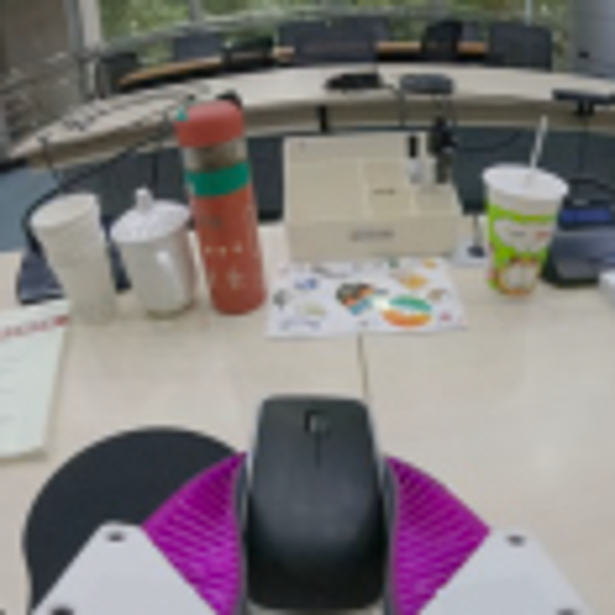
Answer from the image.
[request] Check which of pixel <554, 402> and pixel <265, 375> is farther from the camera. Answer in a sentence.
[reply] Of pixel <554, 402> and pixel <265, 375>, the one sitting further away is pixel <265, 375>.
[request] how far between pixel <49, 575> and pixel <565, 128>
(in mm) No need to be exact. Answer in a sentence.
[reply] The 3D distance between pixel <49, 575> and pixel <565, 128> comes to 1904 mm.
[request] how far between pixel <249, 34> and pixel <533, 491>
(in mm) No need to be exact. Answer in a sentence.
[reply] From pixel <249, 34> to pixel <533, 491> it is 5148 mm.
